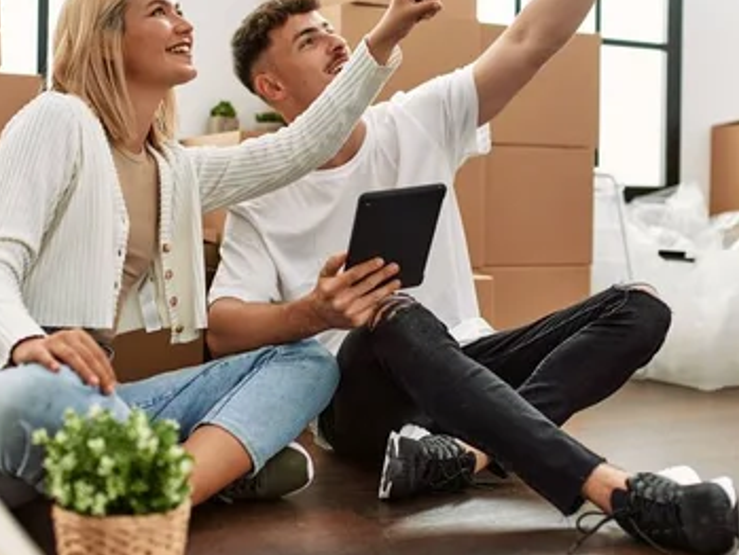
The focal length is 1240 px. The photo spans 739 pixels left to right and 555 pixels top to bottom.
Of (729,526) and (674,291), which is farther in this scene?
(674,291)

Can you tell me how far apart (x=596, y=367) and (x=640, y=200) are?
219cm

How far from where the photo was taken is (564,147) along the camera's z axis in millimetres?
3585

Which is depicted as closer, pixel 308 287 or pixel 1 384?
pixel 1 384

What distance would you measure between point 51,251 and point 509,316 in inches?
72.9

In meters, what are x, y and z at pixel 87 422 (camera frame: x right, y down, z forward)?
(-0.32, 0.16, 1.42)

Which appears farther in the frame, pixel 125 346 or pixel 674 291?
pixel 674 291

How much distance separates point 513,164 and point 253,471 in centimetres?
180

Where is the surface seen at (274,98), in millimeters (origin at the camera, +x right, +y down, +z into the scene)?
(-184, -346, 2393)

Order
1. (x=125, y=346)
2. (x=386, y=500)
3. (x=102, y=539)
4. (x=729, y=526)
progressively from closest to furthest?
(x=102, y=539) → (x=729, y=526) → (x=386, y=500) → (x=125, y=346)

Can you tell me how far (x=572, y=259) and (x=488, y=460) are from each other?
154cm

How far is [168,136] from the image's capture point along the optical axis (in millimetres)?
2077

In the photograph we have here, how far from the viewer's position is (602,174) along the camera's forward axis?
3.91 metres

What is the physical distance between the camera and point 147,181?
1.97m

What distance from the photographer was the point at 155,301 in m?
1.97

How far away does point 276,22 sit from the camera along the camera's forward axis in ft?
7.73

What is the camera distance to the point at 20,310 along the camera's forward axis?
63.2 inches

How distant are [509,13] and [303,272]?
2144mm

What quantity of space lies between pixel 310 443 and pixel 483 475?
49 cm

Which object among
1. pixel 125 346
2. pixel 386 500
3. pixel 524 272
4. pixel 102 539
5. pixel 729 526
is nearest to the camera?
pixel 102 539

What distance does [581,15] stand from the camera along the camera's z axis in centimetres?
226

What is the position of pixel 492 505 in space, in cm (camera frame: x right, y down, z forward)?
(20, 37, 202)

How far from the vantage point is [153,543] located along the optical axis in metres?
1.40
